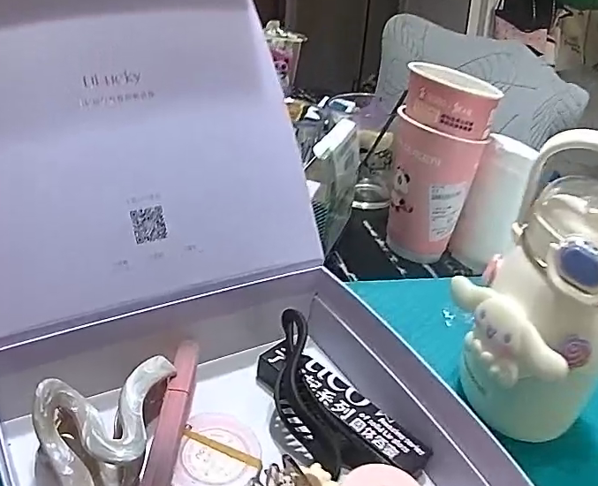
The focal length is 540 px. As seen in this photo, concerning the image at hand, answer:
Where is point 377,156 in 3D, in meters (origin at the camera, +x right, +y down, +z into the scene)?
(0.082, -0.088, 0.545)

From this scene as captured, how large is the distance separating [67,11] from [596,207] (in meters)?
0.317

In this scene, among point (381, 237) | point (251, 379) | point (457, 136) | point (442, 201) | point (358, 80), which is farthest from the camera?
point (358, 80)

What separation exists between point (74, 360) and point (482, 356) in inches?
9.19

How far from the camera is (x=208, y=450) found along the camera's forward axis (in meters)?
0.261

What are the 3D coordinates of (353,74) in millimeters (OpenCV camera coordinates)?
(377, -1037, 3245)

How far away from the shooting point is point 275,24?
0.815 m

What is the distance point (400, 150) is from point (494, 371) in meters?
0.241

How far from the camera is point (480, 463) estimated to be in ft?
0.838

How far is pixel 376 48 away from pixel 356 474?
3.082 m

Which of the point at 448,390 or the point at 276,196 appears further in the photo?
the point at 276,196

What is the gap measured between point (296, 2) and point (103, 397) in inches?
146.46

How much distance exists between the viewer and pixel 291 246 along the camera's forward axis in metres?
0.339

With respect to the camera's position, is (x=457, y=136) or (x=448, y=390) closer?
(x=448, y=390)

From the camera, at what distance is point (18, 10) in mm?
266

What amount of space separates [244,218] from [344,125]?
0.656 feet

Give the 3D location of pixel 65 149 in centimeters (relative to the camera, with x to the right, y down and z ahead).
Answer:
(-12.1, -5.4, 27.0)

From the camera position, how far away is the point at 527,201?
0.301 m

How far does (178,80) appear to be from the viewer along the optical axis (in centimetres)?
31.2

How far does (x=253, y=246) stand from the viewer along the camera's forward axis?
324 mm

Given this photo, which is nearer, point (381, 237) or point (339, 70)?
point (381, 237)

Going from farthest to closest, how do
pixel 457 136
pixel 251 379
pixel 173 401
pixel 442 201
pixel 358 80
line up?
1. pixel 358 80
2. pixel 442 201
3. pixel 457 136
4. pixel 251 379
5. pixel 173 401

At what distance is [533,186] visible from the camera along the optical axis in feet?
0.962
